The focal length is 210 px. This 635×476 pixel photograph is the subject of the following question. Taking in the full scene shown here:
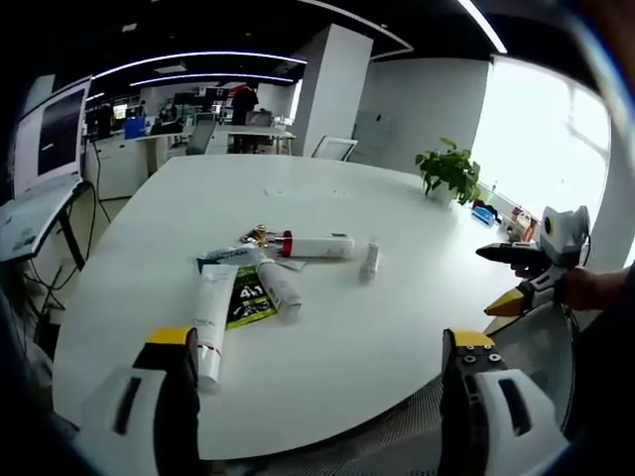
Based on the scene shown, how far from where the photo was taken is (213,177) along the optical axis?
25.96 inches

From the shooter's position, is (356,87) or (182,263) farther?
(356,87)

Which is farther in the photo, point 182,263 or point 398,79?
point 398,79

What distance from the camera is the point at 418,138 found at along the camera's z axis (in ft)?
8.38

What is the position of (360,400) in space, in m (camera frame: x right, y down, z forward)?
(0.044, 0.182, 0.179)

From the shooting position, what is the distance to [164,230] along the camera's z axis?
0.36 metres

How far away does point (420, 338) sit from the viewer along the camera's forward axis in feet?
0.86

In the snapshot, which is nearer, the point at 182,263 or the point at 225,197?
the point at 182,263

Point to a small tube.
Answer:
(369, 261)

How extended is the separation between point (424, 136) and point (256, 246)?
2.99m

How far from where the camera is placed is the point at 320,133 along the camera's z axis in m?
2.77

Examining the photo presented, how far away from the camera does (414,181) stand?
1.26 m

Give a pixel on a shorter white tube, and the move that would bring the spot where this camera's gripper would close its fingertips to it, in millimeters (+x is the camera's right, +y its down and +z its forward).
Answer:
(280, 286), offset (-52, 14, 145)

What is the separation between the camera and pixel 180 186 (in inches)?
21.56

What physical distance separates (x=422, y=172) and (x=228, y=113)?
16.011 ft

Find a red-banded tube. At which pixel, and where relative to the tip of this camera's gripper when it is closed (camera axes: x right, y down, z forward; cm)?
(316, 246), offset (-0.7, -3.5, 24.9)

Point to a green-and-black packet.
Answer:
(248, 297)

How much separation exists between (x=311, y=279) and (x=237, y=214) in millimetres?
256

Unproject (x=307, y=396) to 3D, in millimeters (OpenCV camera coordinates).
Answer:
(-15, 170, 177)

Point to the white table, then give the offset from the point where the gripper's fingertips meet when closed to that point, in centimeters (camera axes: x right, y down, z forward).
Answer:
[397,327], offset (11.7, 8.5, 15.5)

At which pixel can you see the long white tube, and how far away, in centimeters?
(210, 322), 20.0 centimeters

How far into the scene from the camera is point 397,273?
39.3 cm

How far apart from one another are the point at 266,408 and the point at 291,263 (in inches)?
9.49
